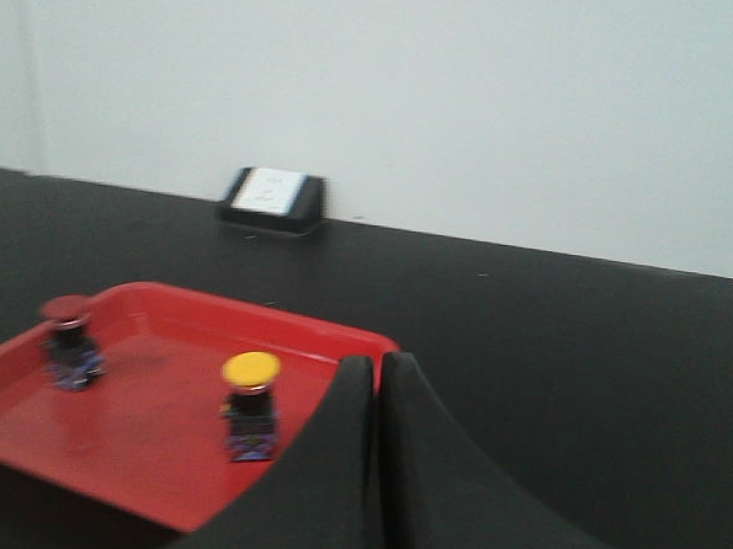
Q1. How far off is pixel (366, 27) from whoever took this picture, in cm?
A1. 85.4 centimeters

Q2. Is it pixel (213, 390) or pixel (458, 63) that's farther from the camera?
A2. Pixel (458, 63)

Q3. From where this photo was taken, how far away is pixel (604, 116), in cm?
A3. 80.2 centimeters

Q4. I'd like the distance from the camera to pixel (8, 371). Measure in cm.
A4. 54.3 centimeters

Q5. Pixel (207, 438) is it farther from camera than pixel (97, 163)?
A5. Nope

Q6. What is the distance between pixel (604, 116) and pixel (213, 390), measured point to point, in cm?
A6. 60.2 centimeters

